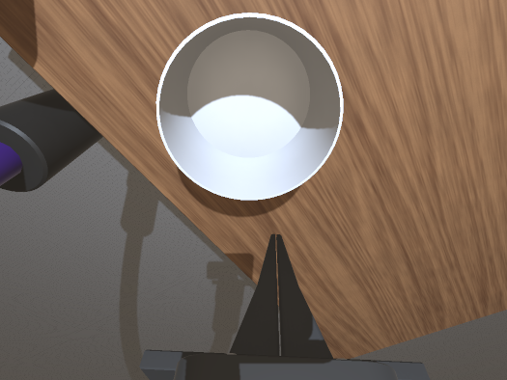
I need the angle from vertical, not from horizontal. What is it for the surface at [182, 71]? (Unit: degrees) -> Approx. 9°.
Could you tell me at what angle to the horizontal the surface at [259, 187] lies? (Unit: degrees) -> Approx. 89°.
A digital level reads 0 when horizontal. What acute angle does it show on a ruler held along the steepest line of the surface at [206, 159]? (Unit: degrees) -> Approx. 83°.
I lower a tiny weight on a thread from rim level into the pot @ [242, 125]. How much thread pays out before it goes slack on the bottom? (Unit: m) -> Approx. 0.07 meters.
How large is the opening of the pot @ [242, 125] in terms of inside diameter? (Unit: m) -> Approx. 0.14 meters.
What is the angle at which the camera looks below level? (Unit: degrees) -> Approx. 58°.
